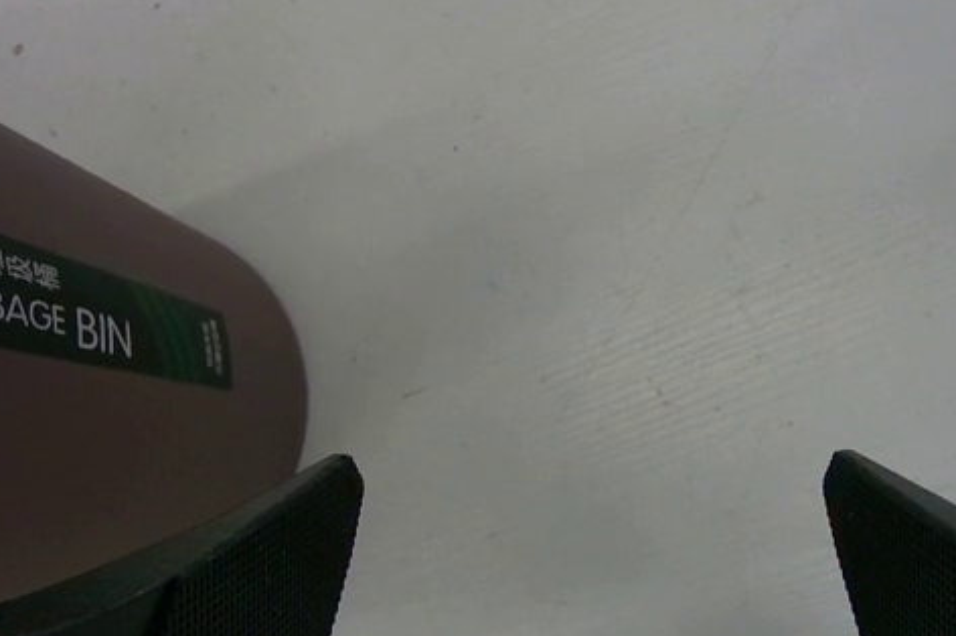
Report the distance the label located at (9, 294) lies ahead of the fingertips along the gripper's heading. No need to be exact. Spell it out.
four centimetres
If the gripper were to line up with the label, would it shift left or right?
left
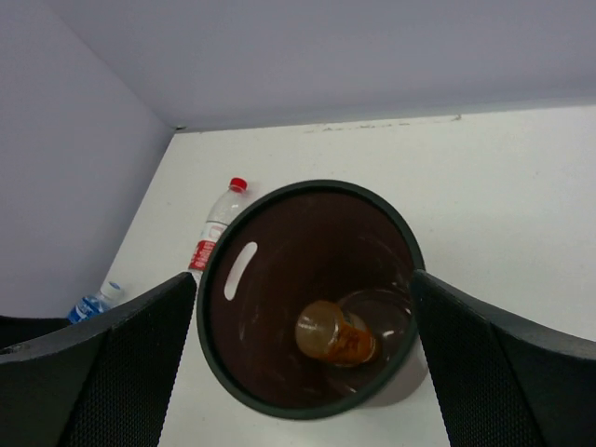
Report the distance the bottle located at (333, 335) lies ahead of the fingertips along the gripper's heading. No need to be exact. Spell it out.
seven centimetres
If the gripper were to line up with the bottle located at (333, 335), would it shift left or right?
right
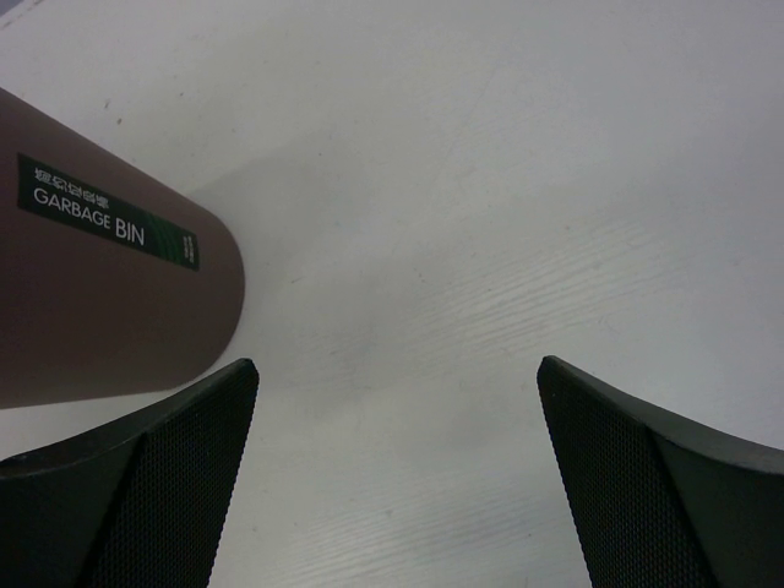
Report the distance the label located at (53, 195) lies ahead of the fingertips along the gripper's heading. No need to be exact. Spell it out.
ten centimetres
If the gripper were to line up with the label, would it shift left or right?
left
